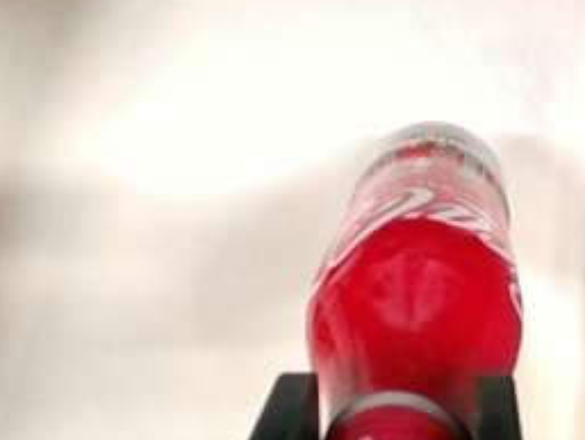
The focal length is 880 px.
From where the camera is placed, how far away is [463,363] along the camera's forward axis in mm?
162

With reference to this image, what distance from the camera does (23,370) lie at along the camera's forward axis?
15.98 inches

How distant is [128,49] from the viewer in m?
0.375

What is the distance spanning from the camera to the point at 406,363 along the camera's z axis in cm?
15.9

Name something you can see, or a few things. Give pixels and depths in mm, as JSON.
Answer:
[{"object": "bottle", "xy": [415, 270], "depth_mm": 171}, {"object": "tray", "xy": [158, 76], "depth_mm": 374}]

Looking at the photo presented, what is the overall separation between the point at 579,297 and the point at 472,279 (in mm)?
196

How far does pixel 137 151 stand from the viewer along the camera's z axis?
1.249ft

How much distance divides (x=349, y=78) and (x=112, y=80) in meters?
0.099

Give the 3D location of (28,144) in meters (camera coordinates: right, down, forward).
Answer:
(-0.109, -0.033, 0.390)

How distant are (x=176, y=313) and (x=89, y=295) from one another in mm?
38

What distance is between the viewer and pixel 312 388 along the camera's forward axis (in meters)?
0.154

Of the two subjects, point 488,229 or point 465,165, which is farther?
point 465,165

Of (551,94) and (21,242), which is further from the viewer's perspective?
(21,242)

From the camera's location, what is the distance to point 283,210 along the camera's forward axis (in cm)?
37.1

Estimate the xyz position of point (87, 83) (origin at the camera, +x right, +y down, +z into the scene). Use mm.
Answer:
(-84, -58, 381)

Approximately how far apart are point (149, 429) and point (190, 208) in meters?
0.097

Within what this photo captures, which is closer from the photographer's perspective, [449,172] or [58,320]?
[449,172]

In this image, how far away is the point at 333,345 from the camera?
170 mm
